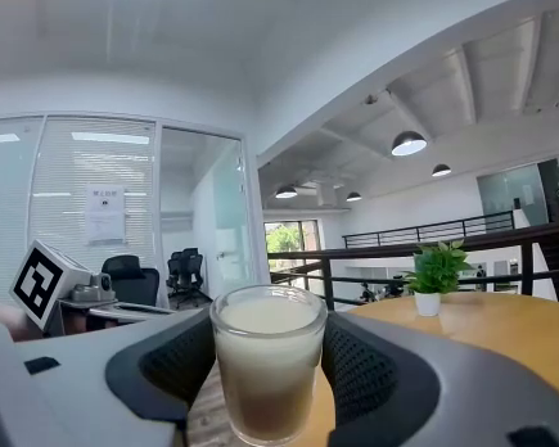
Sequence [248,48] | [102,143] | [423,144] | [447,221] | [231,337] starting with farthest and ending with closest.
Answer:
[447,221] → [423,144] → [248,48] → [102,143] → [231,337]

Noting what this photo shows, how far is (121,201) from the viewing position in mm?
1347

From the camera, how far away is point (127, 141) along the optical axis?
1410 millimetres

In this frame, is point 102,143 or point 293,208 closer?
point 102,143

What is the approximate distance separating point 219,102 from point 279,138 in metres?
0.90

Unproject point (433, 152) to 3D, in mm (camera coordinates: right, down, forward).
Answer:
(4793, -2176, 4933)

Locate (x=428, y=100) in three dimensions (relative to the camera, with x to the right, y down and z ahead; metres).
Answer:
(3.418, -2.758, 3.354)

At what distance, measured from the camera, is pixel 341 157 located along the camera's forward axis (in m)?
5.78

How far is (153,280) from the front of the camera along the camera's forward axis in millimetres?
1239

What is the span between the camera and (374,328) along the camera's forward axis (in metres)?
0.07

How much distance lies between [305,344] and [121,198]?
1.87 metres

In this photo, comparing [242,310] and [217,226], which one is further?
[217,226]

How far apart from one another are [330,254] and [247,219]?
0.99 meters

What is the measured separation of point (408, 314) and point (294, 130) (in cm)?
173.7

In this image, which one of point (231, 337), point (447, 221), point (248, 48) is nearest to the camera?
point (231, 337)

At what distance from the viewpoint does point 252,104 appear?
7.543ft

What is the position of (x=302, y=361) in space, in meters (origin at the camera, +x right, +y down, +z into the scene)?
(0.011, 0.061, 0.076)

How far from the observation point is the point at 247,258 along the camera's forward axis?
7.054 feet

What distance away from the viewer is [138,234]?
1.41m

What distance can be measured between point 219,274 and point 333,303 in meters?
1.91

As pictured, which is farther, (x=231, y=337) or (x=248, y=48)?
(x=248, y=48)

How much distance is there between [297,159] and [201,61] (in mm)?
3966

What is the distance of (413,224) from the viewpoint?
575.6cm
